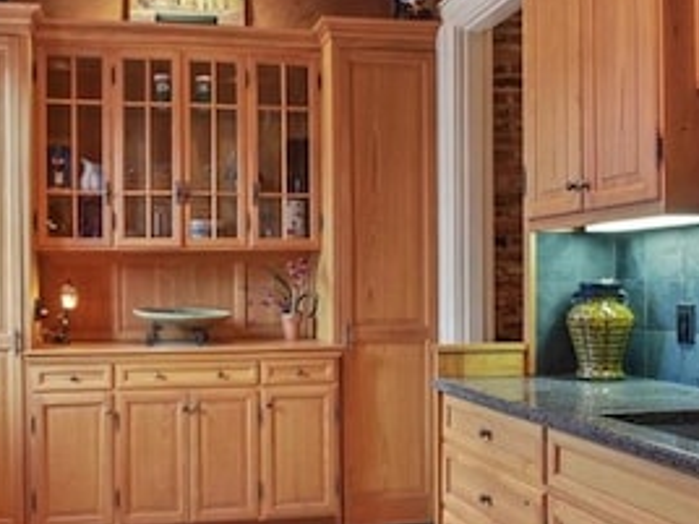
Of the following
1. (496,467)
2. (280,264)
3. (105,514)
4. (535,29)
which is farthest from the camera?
(280,264)

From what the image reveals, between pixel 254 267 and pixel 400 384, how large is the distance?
965mm

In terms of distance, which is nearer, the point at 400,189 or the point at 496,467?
the point at 496,467

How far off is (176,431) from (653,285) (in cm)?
212

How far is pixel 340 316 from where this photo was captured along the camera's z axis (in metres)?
4.00

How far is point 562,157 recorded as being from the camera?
2.59 meters

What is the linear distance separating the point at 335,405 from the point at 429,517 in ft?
2.44

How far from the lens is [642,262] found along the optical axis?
2.78m

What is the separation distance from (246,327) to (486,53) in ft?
5.77

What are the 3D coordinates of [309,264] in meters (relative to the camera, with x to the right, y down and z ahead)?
(-0.22, 0.02, 4.37)

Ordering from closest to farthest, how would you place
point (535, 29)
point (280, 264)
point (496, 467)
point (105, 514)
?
point (496, 467)
point (535, 29)
point (105, 514)
point (280, 264)

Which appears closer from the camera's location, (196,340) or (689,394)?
(689,394)

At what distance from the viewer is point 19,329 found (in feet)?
11.8

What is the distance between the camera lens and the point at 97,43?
394cm

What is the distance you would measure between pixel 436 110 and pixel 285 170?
77cm

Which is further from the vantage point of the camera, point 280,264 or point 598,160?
point 280,264

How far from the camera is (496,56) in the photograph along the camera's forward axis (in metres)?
4.38

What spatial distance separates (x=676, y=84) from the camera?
7.15 feet

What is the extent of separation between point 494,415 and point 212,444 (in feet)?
6.00

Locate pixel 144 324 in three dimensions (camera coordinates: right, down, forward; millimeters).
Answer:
(-1038, 316, 4209)

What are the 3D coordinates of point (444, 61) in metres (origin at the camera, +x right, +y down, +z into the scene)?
(0.43, -0.93, 4.06)

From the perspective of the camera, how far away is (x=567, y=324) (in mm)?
2809

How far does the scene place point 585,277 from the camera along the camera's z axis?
288 cm
